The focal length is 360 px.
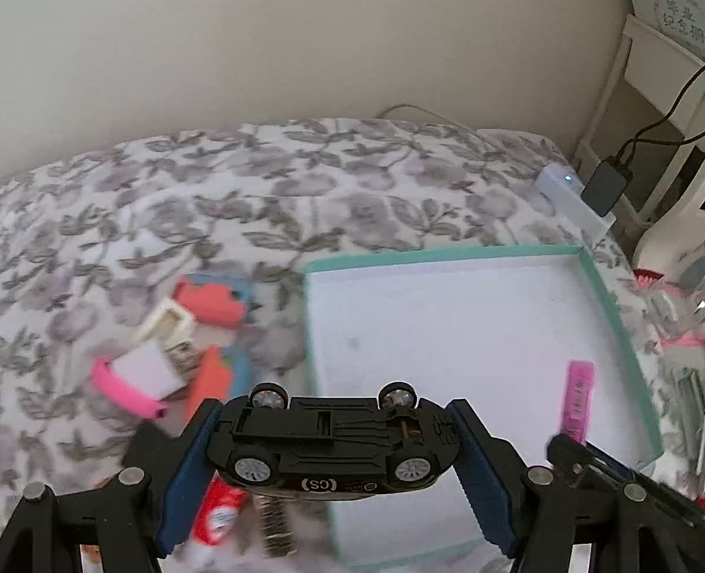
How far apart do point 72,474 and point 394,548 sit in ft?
0.860

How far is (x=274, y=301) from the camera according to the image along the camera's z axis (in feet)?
0.992

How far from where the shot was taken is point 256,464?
0.275ft

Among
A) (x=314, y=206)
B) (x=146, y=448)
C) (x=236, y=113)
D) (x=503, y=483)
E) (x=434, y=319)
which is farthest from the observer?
(x=236, y=113)

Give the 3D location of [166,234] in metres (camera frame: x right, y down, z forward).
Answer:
(-0.193, -0.057, 0.338)

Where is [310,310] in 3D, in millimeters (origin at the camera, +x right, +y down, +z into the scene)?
(-31, 18, 266)

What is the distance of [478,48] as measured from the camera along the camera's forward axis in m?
0.421

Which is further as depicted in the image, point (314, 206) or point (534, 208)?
point (534, 208)

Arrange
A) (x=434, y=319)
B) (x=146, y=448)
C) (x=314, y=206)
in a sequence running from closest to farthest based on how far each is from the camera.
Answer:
1. (x=146, y=448)
2. (x=434, y=319)
3. (x=314, y=206)

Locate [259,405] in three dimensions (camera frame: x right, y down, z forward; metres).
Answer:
(-0.029, 0.038, 0.107)

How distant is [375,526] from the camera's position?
0.203m

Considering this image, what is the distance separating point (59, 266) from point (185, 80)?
311 mm

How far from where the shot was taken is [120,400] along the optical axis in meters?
0.199

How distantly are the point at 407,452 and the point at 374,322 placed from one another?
0.672ft

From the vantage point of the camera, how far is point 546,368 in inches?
10.86

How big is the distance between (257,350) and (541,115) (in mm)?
579

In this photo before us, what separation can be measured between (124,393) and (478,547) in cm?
27.3

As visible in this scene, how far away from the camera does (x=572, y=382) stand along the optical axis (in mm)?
189

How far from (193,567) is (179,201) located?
358 mm

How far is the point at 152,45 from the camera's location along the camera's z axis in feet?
1.186

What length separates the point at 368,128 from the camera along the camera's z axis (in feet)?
1.525
